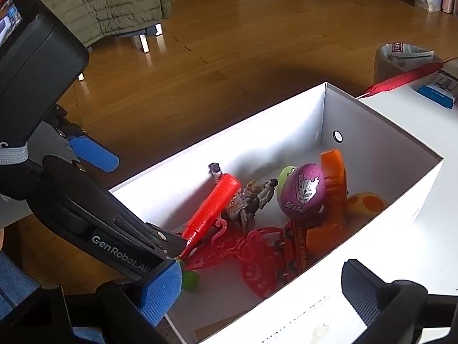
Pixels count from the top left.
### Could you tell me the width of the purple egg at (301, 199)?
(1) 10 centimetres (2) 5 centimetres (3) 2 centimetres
2

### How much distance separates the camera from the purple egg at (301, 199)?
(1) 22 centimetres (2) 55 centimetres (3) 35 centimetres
3

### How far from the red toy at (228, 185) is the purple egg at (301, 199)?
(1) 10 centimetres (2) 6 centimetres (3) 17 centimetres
1

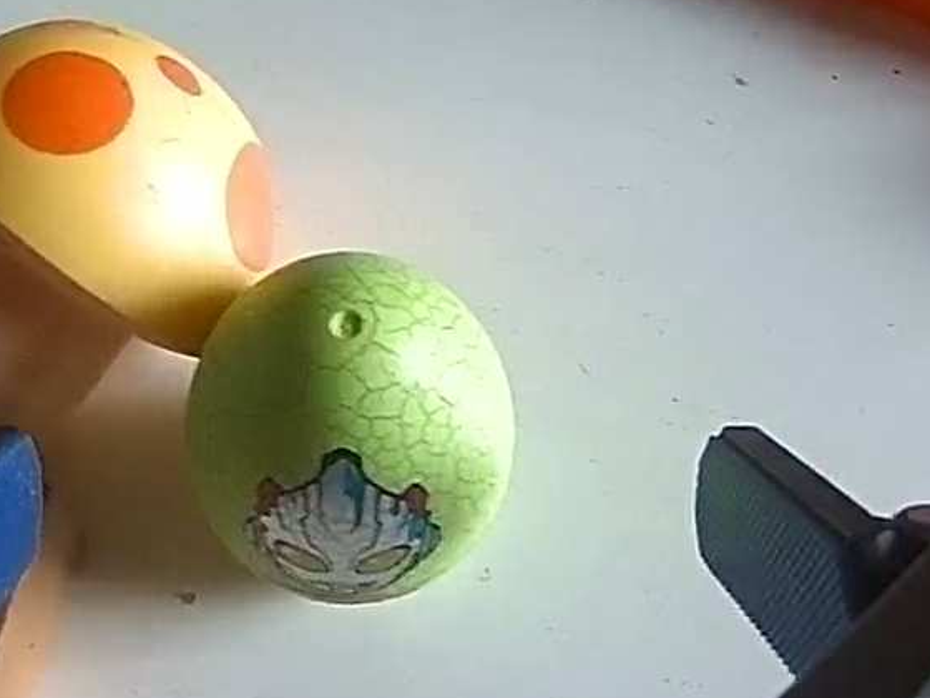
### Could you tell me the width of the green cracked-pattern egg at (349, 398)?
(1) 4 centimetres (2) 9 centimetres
1

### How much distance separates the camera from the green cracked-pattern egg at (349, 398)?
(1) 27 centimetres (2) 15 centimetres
2

